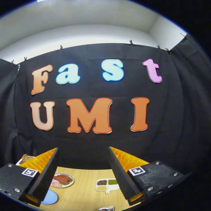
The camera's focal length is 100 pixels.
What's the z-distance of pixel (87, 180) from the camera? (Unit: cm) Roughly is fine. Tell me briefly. 48 centimeters from the camera.
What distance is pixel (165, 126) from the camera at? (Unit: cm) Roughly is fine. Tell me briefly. Its depth is about 71 centimeters.
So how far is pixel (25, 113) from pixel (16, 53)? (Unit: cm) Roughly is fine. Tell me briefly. 108 centimeters or so.
